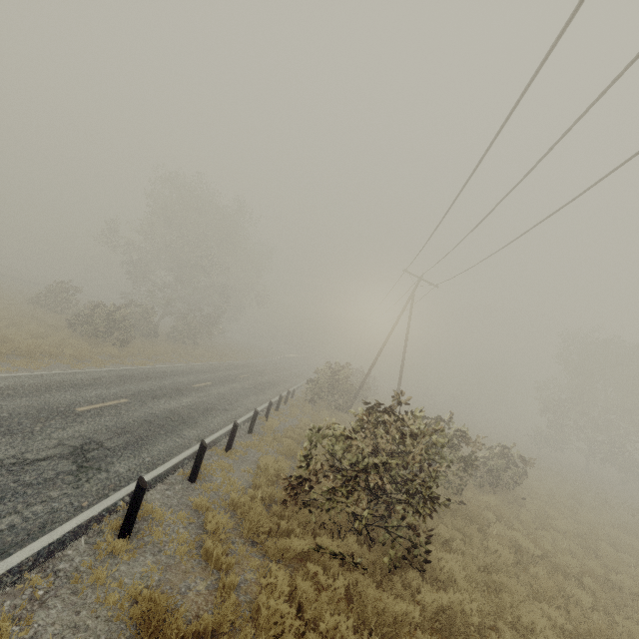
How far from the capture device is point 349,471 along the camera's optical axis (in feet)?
21.4

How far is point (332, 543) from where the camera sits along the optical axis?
6879mm

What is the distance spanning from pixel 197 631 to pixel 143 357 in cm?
1975

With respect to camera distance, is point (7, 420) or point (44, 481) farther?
point (7, 420)

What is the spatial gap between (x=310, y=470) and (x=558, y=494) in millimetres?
18043

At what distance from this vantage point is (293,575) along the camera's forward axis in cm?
627

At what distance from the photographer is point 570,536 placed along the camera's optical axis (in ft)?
40.3

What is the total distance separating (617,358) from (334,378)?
2966 centimetres

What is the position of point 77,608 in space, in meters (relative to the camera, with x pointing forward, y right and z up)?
(4.31, -3.27, -3.90)

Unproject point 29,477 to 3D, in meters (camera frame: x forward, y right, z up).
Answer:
(6.18, -5.61, -3.06)

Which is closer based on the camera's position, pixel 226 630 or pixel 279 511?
pixel 226 630

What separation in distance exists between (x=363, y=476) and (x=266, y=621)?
3313mm

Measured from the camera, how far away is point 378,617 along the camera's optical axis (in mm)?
5562

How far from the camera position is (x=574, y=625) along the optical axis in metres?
6.96

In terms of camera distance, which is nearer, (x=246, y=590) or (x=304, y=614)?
(x=304, y=614)

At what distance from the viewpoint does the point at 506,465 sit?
51.3 feet

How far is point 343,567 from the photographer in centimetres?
657

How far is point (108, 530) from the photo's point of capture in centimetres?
578

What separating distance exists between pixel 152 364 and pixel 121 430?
11.7 m

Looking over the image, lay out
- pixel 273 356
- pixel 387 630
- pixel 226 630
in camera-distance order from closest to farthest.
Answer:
1. pixel 226 630
2. pixel 387 630
3. pixel 273 356

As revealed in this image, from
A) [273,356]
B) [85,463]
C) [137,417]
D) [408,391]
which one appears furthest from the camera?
[408,391]

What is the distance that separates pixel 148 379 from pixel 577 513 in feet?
73.7

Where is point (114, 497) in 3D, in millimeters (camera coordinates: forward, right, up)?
(6504, -4177, -3628)
